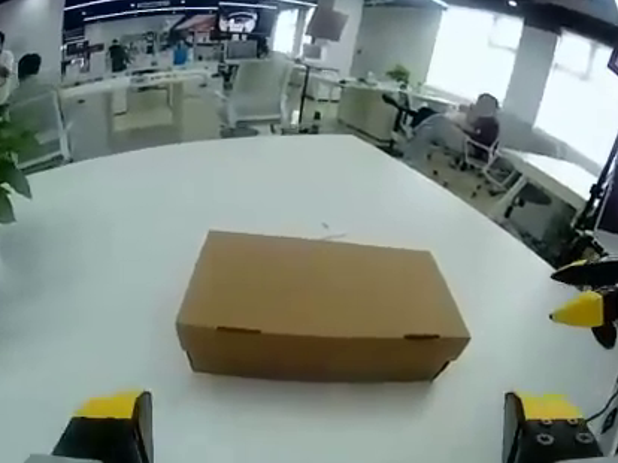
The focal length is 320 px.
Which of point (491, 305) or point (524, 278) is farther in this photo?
point (524, 278)

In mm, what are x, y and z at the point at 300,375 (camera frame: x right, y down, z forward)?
(-10, 156, 320)

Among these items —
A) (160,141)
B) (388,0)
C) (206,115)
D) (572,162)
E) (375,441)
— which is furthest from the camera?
(388,0)

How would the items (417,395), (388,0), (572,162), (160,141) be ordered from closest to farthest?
1. (417,395)
2. (160,141)
3. (572,162)
4. (388,0)

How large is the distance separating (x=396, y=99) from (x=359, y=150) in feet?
10.310

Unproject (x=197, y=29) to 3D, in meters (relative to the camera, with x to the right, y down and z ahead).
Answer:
(-2.126, -3.893, 4.873)

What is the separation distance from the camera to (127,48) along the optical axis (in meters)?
4.149

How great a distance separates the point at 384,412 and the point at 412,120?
396.0cm

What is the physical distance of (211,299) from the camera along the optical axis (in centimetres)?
29.7

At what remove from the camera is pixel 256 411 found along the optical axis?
287 millimetres

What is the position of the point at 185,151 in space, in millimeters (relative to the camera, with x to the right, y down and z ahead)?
(-367, -243, 877)

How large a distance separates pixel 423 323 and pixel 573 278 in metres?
0.221

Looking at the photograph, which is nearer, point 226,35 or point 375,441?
point 375,441

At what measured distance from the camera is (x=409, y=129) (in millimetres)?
3746

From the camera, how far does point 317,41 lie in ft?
10.406

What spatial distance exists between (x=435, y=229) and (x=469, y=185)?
3.024m

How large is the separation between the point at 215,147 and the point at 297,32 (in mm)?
5852

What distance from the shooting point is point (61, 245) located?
452 millimetres

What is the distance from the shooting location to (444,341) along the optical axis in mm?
294

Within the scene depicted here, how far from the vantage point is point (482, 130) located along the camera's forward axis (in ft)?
9.265

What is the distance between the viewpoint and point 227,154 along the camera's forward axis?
0.881 meters

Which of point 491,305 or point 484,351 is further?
point 491,305

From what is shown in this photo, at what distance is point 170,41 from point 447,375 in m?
6.460
